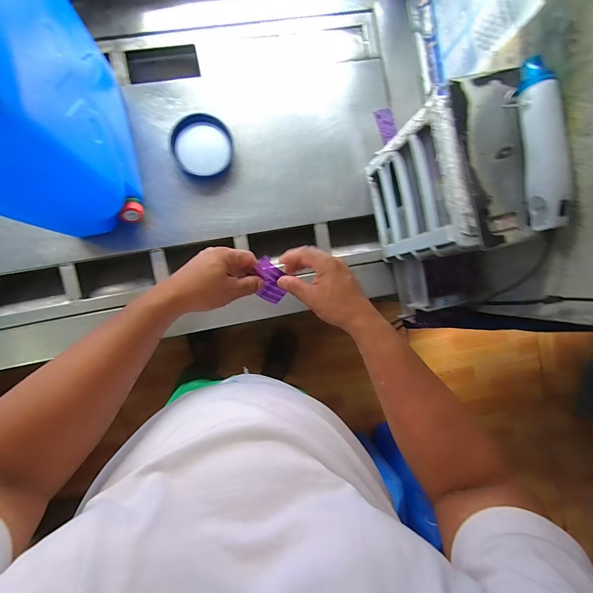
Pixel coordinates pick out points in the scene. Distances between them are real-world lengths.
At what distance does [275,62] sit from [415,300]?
1.837 feet

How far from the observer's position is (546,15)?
415mm

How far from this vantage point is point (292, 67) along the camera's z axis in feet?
2.136

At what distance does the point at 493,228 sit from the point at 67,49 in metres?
0.607

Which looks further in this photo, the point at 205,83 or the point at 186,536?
the point at 205,83

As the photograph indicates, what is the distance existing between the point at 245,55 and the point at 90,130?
384 millimetres

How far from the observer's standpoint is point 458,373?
1.291 meters

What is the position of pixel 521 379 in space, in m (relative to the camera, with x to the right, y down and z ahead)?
(0.917, 0.339, 1.288)

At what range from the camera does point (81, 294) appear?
0.617 meters

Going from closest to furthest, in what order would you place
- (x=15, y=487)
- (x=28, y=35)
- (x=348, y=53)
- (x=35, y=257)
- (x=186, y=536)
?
(x=186, y=536), (x=15, y=487), (x=28, y=35), (x=35, y=257), (x=348, y=53)

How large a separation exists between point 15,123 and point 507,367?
1560mm

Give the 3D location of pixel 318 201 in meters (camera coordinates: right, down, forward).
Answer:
(0.045, -0.199, 0.665)

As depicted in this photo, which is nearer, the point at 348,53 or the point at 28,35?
the point at 28,35

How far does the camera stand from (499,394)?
4.203 ft

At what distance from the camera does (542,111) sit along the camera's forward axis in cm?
41.3

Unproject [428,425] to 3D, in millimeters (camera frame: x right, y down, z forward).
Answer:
(137, 134, 327)

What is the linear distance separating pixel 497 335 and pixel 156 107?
1366 millimetres

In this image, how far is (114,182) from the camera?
47.1 cm

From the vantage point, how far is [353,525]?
0.685ft

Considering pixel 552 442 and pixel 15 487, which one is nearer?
pixel 15 487

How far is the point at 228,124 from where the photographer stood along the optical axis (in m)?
0.630

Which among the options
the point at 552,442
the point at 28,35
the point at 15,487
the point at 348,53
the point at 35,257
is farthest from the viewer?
the point at 552,442
